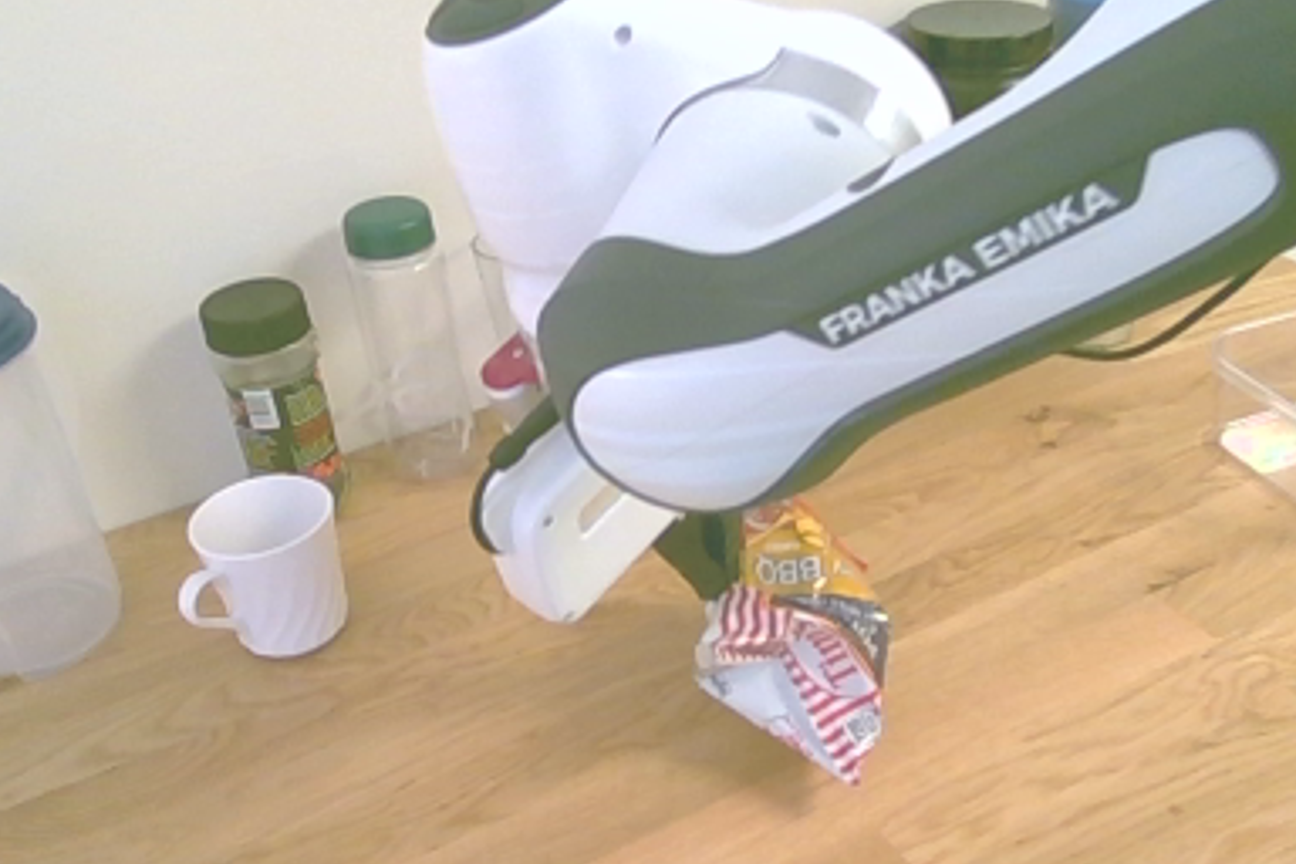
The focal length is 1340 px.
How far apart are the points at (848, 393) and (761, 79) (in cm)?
11.8
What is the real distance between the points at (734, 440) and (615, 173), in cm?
12.5
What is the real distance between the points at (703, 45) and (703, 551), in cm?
28.1
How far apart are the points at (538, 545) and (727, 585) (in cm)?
16.1
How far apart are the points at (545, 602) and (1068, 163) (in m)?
0.322
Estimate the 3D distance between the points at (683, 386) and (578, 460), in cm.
17.5
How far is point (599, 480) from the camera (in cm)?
55.6
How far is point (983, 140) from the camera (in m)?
0.307
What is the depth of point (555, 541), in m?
0.551
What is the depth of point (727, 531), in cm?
65.8
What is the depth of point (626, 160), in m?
0.450
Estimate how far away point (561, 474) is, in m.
0.539
